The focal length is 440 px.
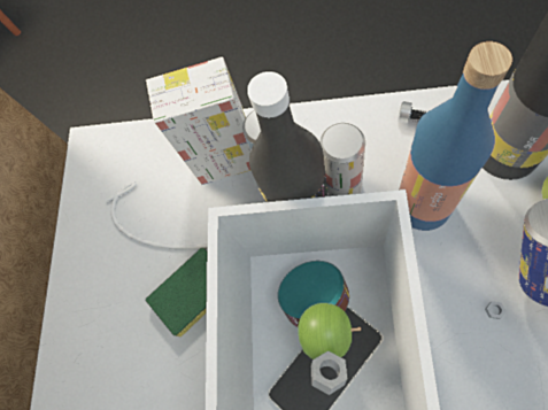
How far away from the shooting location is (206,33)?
1.732 meters

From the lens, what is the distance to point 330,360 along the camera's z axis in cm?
43.0

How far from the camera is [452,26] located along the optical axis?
1574 millimetres

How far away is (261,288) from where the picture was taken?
58.7 cm

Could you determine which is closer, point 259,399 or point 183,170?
point 259,399

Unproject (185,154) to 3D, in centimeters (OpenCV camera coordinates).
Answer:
(-11.3, -6.5, 57.3)

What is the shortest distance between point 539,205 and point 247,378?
1.240 ft

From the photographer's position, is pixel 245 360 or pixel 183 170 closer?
pixel 245 360

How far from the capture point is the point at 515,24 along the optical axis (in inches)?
60.56

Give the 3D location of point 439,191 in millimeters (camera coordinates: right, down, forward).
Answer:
(176, -15, 460)

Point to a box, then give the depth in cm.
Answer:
(202, 120), 51.7 cm

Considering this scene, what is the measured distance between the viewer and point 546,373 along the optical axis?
0.500 metres

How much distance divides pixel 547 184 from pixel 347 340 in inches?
12.97

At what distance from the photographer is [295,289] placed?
0.532 meters

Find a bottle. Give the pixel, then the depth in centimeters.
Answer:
(283,146), 39.3 centimeters

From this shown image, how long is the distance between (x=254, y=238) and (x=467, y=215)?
29.1 centimetres

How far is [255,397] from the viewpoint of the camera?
0.539 m

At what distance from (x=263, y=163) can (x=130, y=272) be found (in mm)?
315
